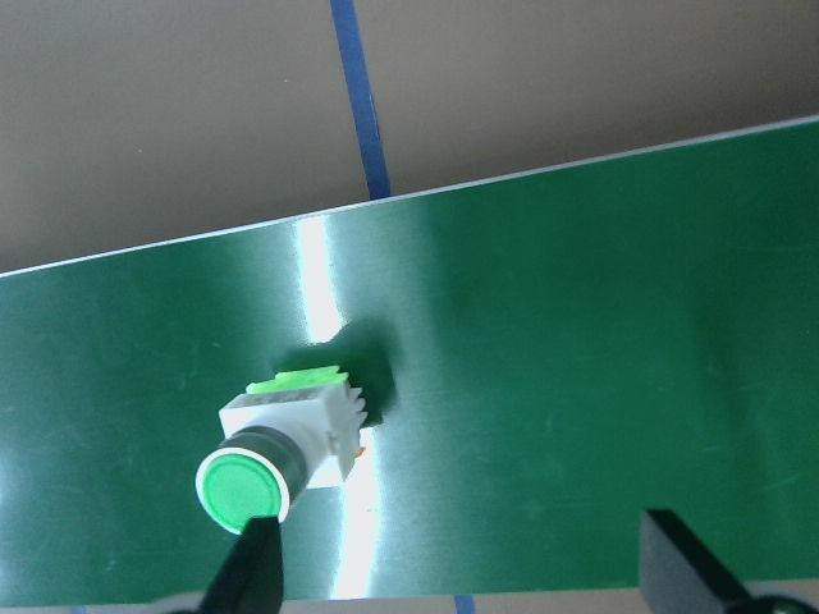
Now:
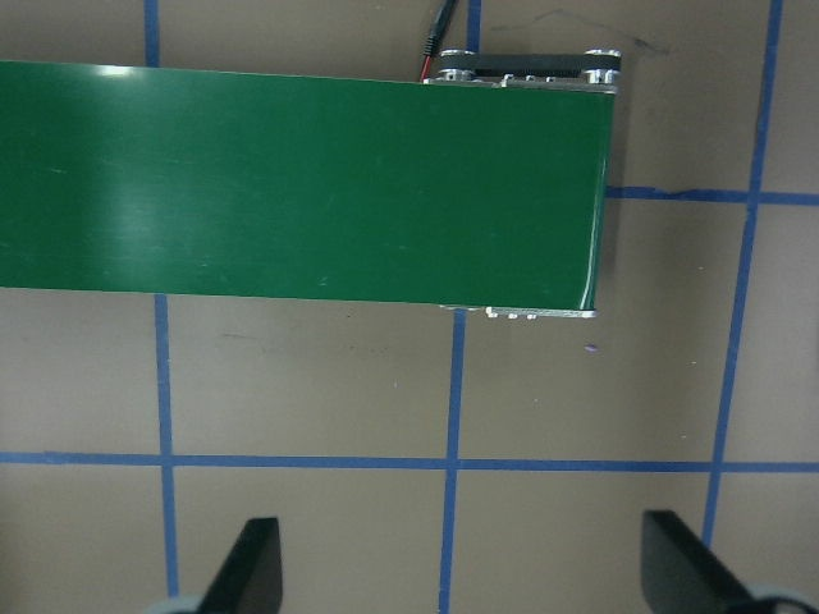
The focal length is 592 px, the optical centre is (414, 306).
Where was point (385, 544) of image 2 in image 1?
out of view
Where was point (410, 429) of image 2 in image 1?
out of view
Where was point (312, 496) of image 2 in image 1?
out of view
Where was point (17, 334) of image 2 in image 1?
hidden
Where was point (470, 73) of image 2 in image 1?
out of view
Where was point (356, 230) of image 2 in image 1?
out of view
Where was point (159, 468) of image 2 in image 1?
out of view
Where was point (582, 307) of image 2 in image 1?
out of view
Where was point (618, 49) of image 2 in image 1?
out of view
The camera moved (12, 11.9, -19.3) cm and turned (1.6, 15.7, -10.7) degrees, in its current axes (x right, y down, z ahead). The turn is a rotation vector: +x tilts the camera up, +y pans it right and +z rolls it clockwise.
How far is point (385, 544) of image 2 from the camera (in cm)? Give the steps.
Same point in image 1: out of view, so can't triangulate
Depth ≈ 53.0 cm
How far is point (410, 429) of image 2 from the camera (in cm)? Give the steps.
Same point in image 1: out of view, so can't triangulate
Depth ≈ 51.1 cm
